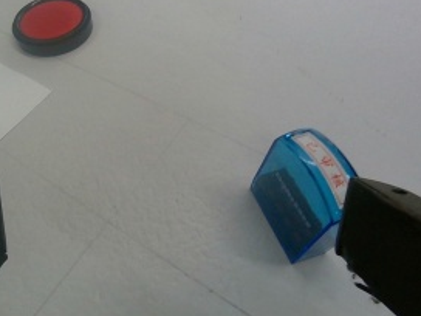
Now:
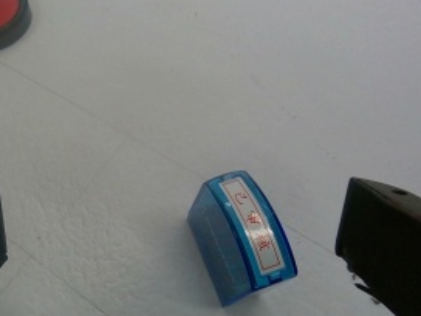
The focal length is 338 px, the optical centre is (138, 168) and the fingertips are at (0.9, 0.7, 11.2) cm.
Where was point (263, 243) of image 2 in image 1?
[339, 182]
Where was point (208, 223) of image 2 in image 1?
[278, 179]
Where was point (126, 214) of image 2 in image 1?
[193, 185]
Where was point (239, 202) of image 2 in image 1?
[311, 150]
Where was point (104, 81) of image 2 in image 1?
[163, 75]
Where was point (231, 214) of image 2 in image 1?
[306, 159]
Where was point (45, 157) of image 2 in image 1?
[114, 139]
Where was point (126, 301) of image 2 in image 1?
[199, 259]
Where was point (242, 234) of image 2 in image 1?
[318, 175]
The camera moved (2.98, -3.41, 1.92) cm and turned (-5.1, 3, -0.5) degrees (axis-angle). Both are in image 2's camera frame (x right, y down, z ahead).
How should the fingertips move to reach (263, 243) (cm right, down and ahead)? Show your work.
Match in image 1: (339, 182)
Lens distortion: small
With the camera's turn undone = (339, 182) rotated by (5.1, -3, 0.5) degrees = (316, 154)
Shift in y = 154 - 243 = -89 px
Pixels from centre = 154 - 168 = -14 px
Depth = (focal length * move down - pixels from centre * move ahead) / shift = (338 * (-3.41) - (-14) * 1.92) / (-89) = (-1152.58 - (-26.88)) / (-89) = -1125.7 / (-89) = 12.6 cm
Right of the camera = (x - centre x) * depth / focal length = (263 - 138) * 12.6 / 338 = 4.7 cm
Down from the camera = (y - centre y) * depth / focal length = (243 - 168) * 12.6 / 338 = 2.8 cm
From the fingertips = (right, down, depth) - fingertips = (4.7, 2.8, 12.6) - (0.9, 0.7, 11.2) = (3.8, 2.1, 1.4) cm
If I closed now, would that point be between the fingertips? no
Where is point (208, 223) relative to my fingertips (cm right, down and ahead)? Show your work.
Match in image 1: (278, 179)
Lens distortion: small
With the camera's turn undone = (278, 179) rotated by (5.1, -3, 0.5) degrees = (258, 150)
Shift in y = 150 - 223 = -73 px
Pixels from centre = 150 - 168 = -18 px
Depth = (focal length * move down - pixels from centre * move ahead) / shift = (338 * (-3.41) - (-18) * 1.92) / (-73) = (-1152.58 - (-34.56)) / (-73) = -1118.02 / (-73) = 15.3 cm
Right of the camera = (x - centre x) * depth / focal length = (208 - 138) * 15.3 / 338 = 3.2 cm
Down from the camera = (y - centre y) * depth / focal length = (223 - 168) * 15.3 / 338 = 2.5 cm
From the fingertips = (right, down, depth) - fingertips = (3.2, 2.5, 15.3) - (0.9, 0.7, 11.2) = (2.3, 1.8, 4.1) cm
If I closed now, would that point be between the fingertips? no
